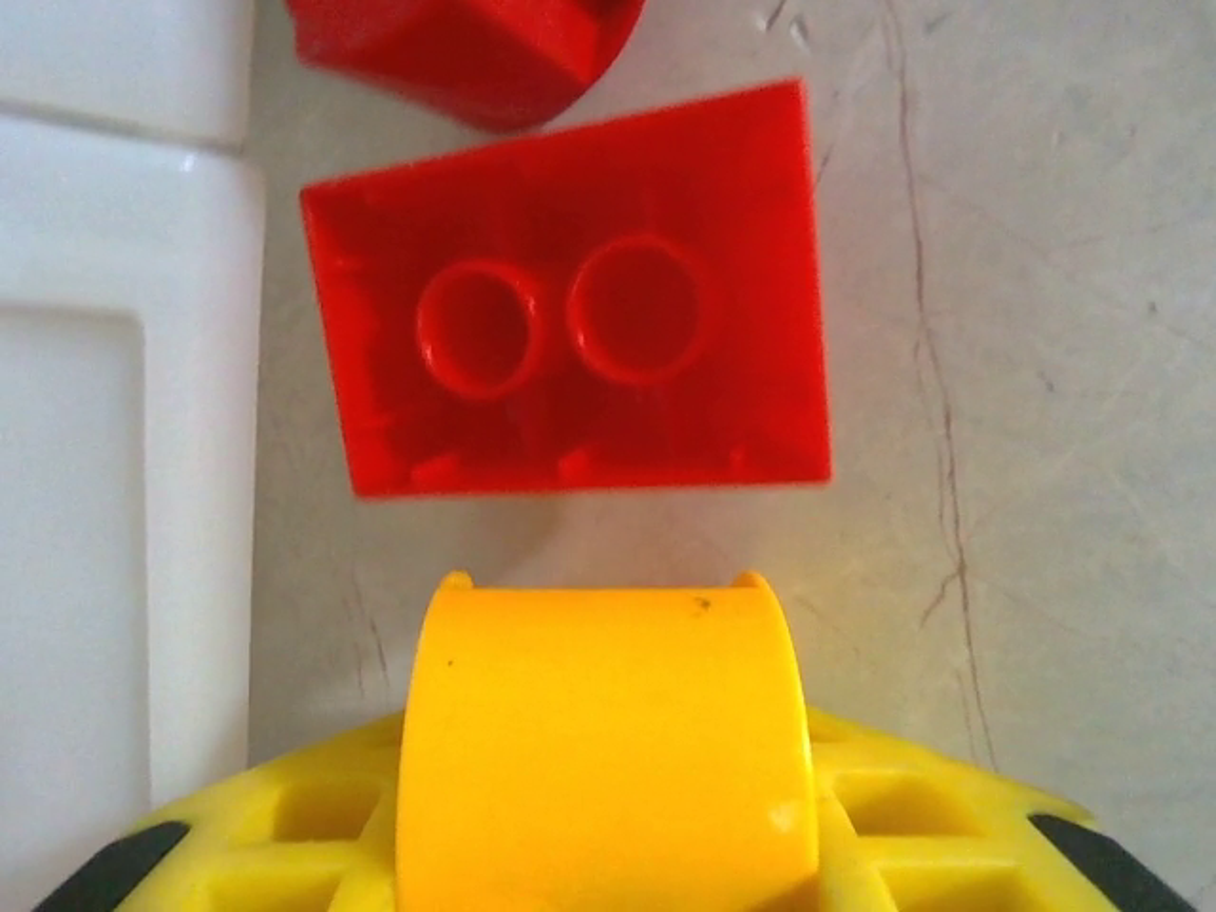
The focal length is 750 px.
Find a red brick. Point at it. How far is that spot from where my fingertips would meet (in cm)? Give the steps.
Where the fingertips would meet: at (603, 740), depth ≈ 9.3 cm
Red brick: at (570, 342), depth ≈ 6.9 cm
Ahead = object depth - fingertip depth = 6.9 - 9.3 = -2.4 cm
Right of the fingertips ≈ -0.3 cm
Down from the fingertips ≈ -4.6 cm
Distance = sqrt(ahead^2 + right^2 + down^2) = sqrt((-2.4)^2 + (-0.3)^2 + (-4.6)^2) = 5.2 cm
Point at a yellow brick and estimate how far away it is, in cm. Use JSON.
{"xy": [599, 741], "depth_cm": 5.7}
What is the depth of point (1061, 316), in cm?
7.4
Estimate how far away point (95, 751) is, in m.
0.076
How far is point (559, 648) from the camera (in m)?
0.062
